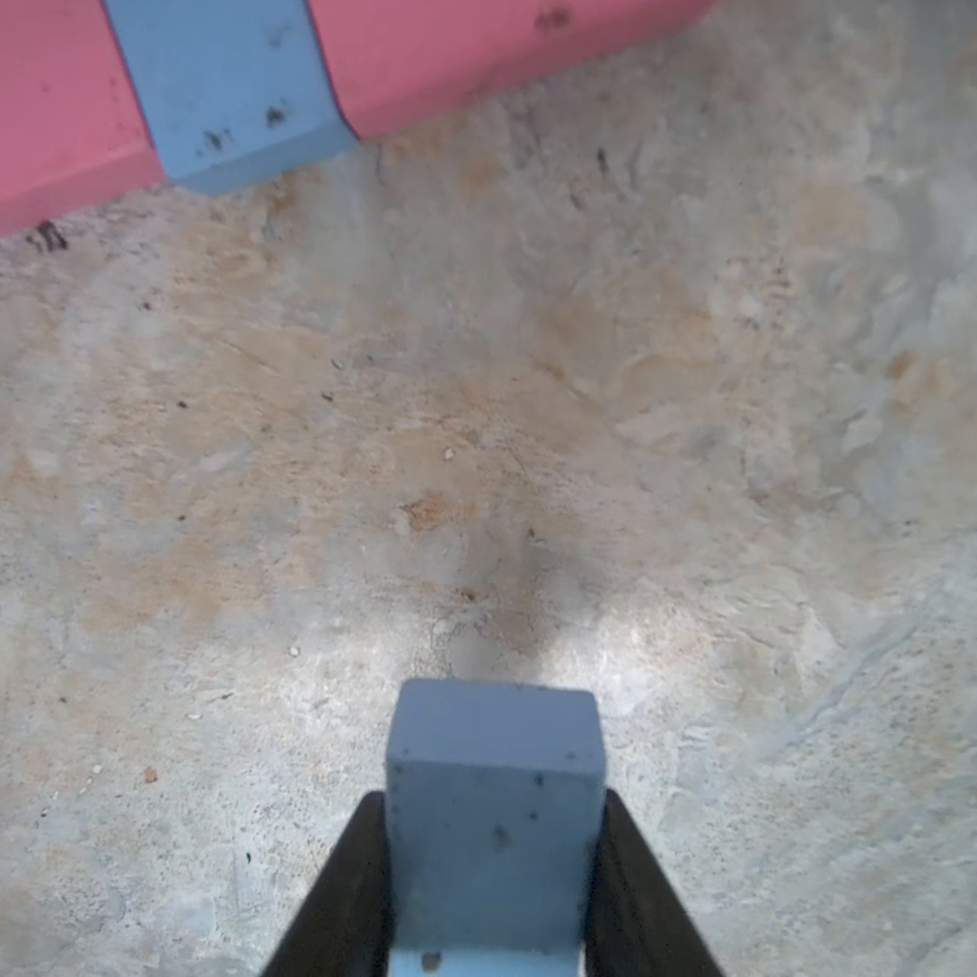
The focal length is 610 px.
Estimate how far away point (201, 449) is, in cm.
12.0
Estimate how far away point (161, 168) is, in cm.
10.2
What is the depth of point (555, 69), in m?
0.102
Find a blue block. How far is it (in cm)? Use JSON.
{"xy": [494, 795], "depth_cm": 7.5}
